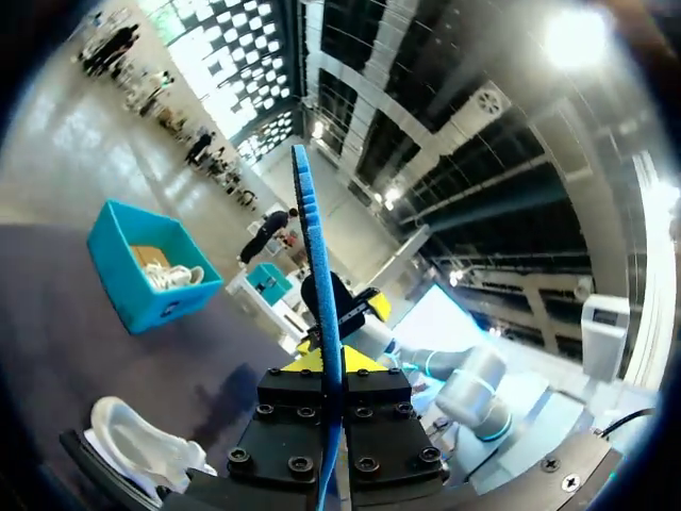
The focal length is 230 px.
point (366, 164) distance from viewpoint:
7448 mm
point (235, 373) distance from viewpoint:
562 mm
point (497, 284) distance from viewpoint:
5797 mm
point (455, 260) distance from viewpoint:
6945 mm
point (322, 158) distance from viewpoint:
8237 mm
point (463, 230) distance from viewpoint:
5882 mm
